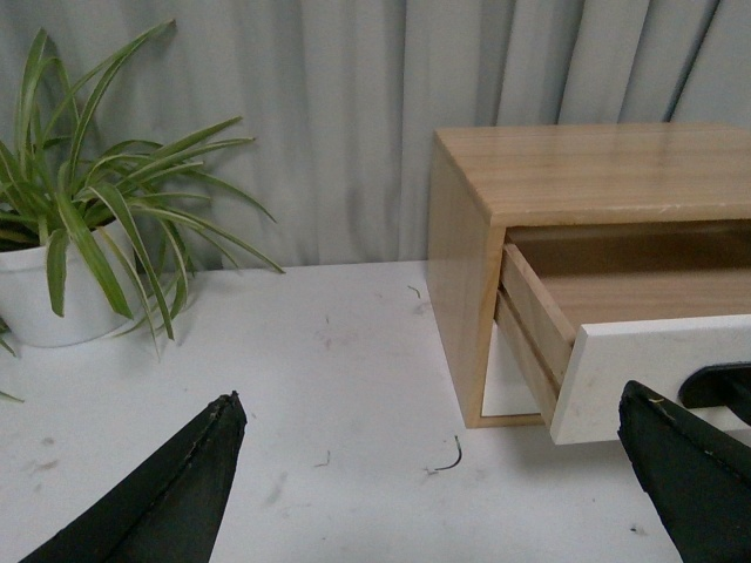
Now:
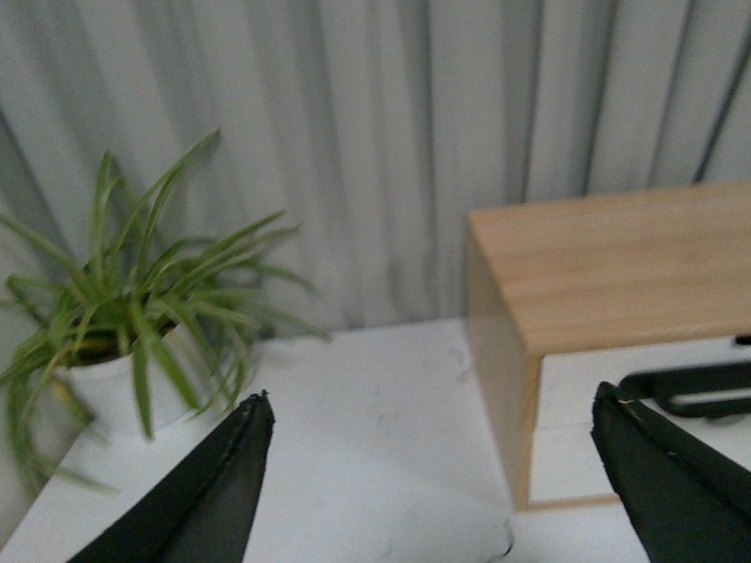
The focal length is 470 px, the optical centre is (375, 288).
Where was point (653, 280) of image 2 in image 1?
[623, 175]
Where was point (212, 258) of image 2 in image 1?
[159, 160]
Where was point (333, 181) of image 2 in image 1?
[296, 91]
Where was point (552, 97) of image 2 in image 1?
[528, 17]
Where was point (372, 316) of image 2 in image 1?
[328, 251]
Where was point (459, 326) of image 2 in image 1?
[418, 266]
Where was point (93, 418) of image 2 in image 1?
[4, 329]
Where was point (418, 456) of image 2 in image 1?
[366, 378]
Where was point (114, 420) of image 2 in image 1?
[28, 327]
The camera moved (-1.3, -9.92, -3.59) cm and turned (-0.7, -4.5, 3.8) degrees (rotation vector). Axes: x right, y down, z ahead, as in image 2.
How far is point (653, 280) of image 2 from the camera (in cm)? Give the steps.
Same point in image 1: (623, 175)
Lens distortion: small
With the camera's turn undone = (623, 175) rotated by (0.7, 4.5, -3.8) degrees = (664, 145)
Parallax in y = 145 - 280 = -135 px
Pixels from centre = 145 - 288 = -143 px
Depth = (focal length · move down - pixels from centre · move ahead) / parallax = (470 · (-9.92) - (-143) · (-3.59)) / (-135) = (-4662.4 - 513.37) / (-135) = -5175.77 / (-135) = 38.3 cm
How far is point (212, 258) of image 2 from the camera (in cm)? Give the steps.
Same point in image 1: (159, 160)
Lens distortion: small
With the camera's turn undone = (159, 160) rotated by (0.7, 4.5, -3.8) degrees = (194, 171)
Parallax in y = 171 - 258 = -87 px
Pixels from centre = 171 - 288 = -117 px
Depth = (focal length · move down - pixels from centre · move ahead) / parallax = (470 · (-9.92) - (-117) · (-3.59)) / (-87) = (-4662.4 - 420.03) / (-87) = -5082.43 / (-87) = 58.4 cm
